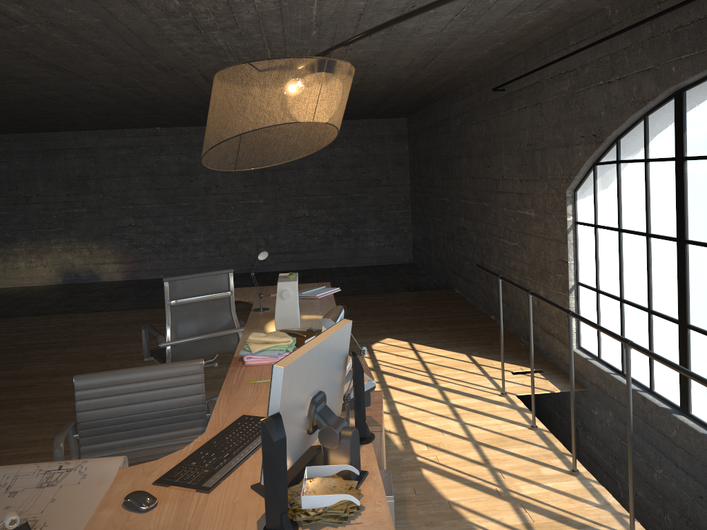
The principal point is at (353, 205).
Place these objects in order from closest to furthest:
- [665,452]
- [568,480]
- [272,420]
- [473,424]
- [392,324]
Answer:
[272,420] → [568,480] → [665,452] → [473,424] → [392,324]

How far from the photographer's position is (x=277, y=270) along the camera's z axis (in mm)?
10753

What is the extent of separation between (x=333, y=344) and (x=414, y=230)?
892 cm

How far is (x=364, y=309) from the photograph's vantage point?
23.1ft

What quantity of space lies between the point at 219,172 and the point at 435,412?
746cm

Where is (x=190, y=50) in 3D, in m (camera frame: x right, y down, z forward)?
(-1.18, -1.12, 4.39)

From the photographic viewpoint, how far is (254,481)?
1696 millimetres

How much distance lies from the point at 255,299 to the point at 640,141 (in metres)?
24.3

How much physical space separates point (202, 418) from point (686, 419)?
2.47 m

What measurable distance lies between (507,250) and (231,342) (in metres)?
3.00

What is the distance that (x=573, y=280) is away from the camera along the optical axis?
4460 mm

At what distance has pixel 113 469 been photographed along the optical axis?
5.85 ft

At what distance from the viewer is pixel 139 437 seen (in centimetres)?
242

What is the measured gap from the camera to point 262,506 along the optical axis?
1.57 meters

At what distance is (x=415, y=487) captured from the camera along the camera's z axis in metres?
3.04

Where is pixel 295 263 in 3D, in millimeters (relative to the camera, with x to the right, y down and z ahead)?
(-1031, 1016, 10770)

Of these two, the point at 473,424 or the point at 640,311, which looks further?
the point at 640,311

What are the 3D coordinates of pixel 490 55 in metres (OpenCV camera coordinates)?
(1.16, -1.27, 5.15)

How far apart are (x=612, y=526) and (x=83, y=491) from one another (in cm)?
218

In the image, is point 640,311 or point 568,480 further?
point 640,311

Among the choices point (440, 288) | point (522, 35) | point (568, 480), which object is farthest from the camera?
point (440, 288)

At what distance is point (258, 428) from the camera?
203cm

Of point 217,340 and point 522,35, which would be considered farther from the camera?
point 522,35
